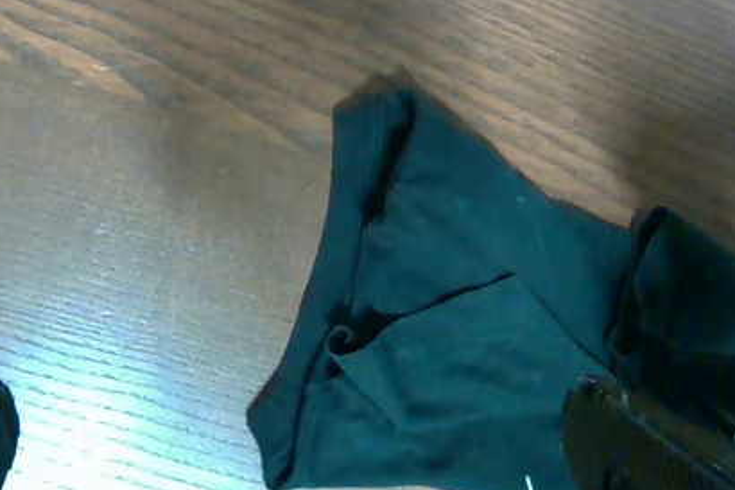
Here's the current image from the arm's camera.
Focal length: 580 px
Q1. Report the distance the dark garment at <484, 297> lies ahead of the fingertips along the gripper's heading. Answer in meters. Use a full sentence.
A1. The remaining forward travel before the fingers are even with the dark garment at <484, 297> is 0.178 m.

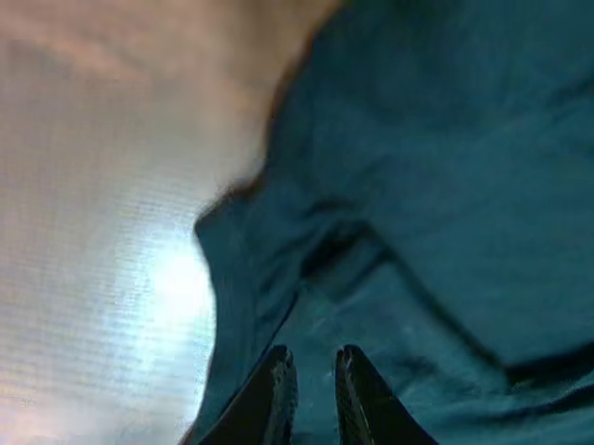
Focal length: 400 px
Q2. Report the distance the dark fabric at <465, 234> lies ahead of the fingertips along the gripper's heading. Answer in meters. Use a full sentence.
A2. The remaining forward travel before the fingers are even with the dark fabric at <465, 234> is 0.135 m.

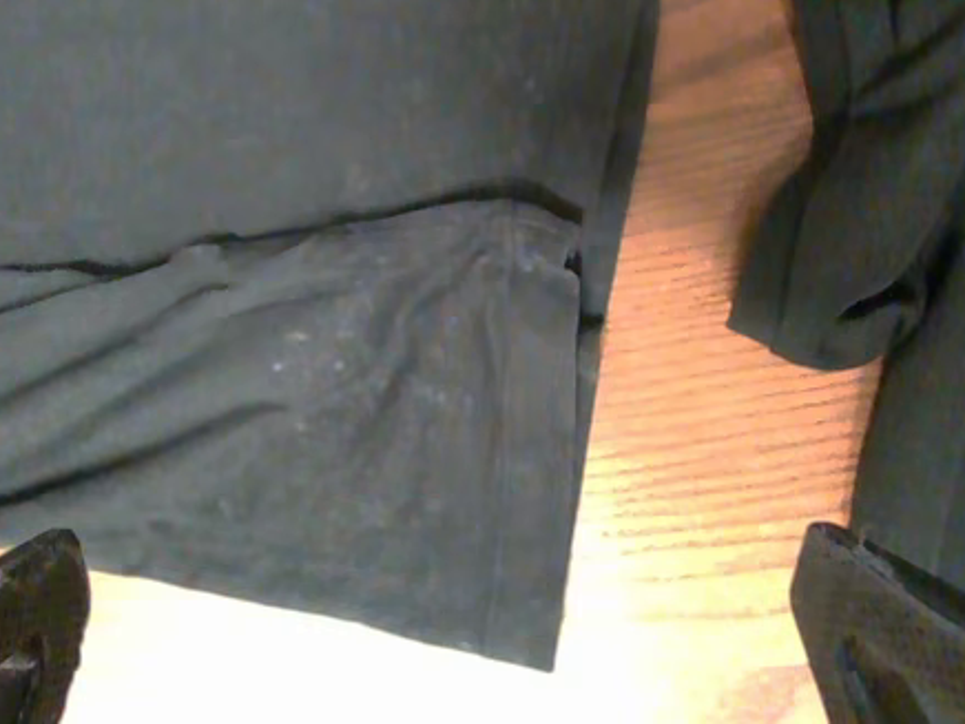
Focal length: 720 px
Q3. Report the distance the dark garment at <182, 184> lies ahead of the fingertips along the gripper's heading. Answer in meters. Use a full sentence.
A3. The remaining forward travel before the fingers are even with the dark garment at <182, 184> is 0.193 m.

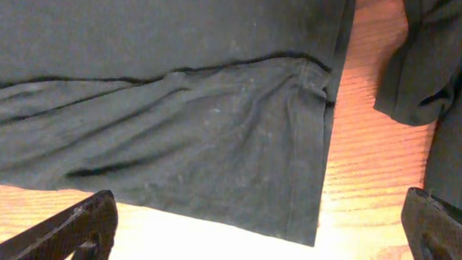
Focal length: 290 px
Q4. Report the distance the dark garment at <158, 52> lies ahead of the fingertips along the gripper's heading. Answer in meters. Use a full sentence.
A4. The remaining forward travel before the fingers are even with the dark garment at <158, 52> is 0.191 m.

